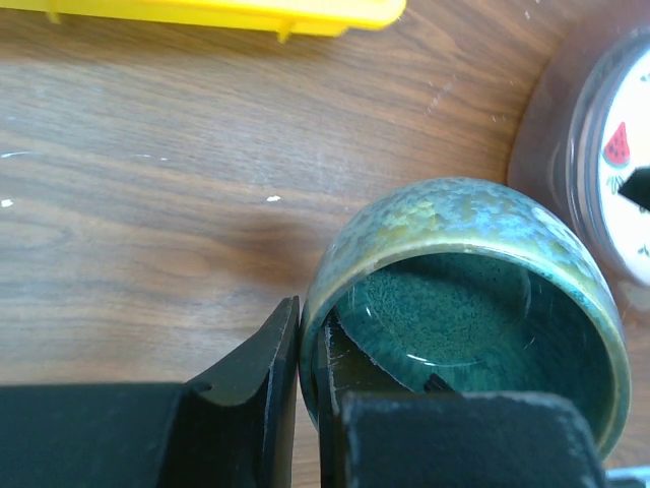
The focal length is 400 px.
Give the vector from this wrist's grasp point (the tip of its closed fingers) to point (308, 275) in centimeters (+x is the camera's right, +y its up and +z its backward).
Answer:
(-0.9, 0.4, -13.9)

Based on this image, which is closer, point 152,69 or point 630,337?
point 152,69

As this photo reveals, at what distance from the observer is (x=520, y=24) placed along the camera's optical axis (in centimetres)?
34.1

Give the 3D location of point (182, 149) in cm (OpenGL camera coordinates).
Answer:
(-9.3, 6.1, -24.6)

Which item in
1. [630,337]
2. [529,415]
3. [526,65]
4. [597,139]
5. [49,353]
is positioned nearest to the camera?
[529,415]

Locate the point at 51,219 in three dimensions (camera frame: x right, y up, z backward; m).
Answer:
(-0.160, 0.016, -0.223)

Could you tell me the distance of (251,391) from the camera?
0.070m

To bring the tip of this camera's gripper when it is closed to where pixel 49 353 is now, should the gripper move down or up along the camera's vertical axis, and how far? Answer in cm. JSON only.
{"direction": "down", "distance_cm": 3.8}

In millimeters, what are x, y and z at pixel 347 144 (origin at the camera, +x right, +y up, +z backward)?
(12, 75, -289)

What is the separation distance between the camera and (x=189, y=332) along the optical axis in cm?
25.9

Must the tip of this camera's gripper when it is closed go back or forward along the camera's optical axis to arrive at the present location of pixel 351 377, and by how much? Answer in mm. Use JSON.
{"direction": "back", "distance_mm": 68}

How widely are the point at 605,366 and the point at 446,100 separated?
25.9 cm

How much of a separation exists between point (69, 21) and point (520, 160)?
329 mm

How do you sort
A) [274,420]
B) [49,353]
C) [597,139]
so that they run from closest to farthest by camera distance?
1. [274,420]
2. [49,353]
3. [597,139]

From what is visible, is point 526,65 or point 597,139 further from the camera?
point 526,65

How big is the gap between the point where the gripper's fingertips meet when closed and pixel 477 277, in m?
0.073

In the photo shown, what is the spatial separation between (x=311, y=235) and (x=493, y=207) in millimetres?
183

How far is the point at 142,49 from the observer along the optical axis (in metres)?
0.232

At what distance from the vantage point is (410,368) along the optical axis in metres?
0.169

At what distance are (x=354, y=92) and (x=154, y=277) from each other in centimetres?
18.8

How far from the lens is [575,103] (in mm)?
293

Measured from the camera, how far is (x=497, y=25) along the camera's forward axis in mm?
332

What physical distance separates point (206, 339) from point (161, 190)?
0.101 m

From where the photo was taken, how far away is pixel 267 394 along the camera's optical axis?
0.258 feet

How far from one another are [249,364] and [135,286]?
7.37 inches

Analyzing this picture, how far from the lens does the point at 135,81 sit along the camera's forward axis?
233 millimetres

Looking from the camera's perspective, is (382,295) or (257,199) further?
(257,199)
